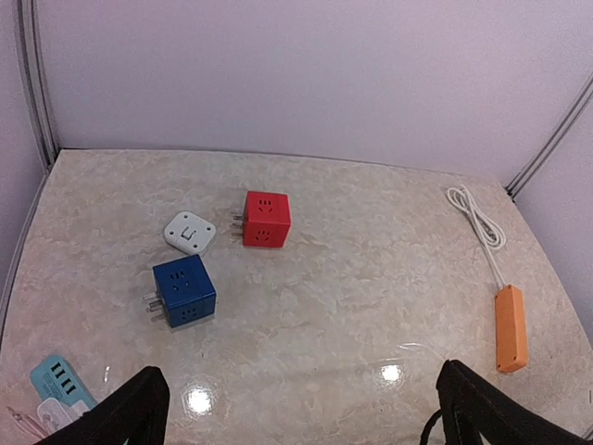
With y measured upward from the image's bottom edge, is the y of the red cube socket at (266, 219) greater than the y of the blue cube socket at (183, 292)?
Yes.
Compared with panning right, does panning the camera left carry less or more chance of the white adapter blocking the middle of the view?
More.
